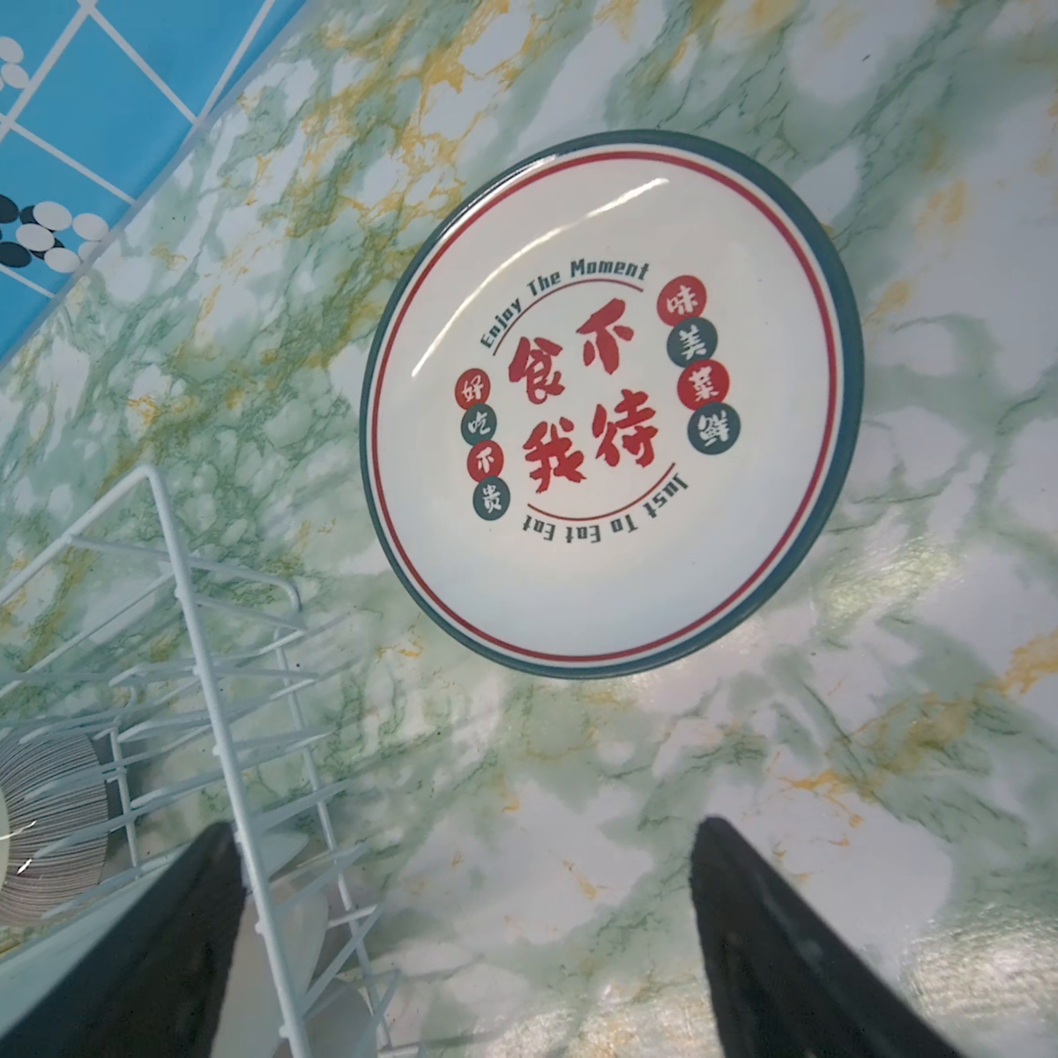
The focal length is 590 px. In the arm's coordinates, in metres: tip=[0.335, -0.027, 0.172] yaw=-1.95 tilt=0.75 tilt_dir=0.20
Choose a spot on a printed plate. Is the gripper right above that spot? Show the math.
Printed plate: at (608, 404)
Spot straight below the gripper: (645, 699)
Error right in the picture ~ -0.006 m
Error up in the picture ~ 0.112 m
Picture right, in the arm's axes = (cos(yaw), sin(yaw)) = (cos(-1.95), sin(-1.95)) = (-0.370, -0.929)
Picture up, in the arm's axes = (-sin(yaw), cos(yaw)) = (0.929, -0.370)
Move = error right * picture right + error up * picture up = -0.006 * (-0.370, -0.929) + 0.112 * (0.929, -0.370) = (0.106, -0.036) m
New position = tip + move = (0.335, -0.027) + (0.106, -0.036) = (0.441, -0.063) m
Distance to move = sqrt(0.106**2 + (-0.036)**2) = 0.112 m
Lined up (within 0.02 m)? 0.112 >= 0.02, so no
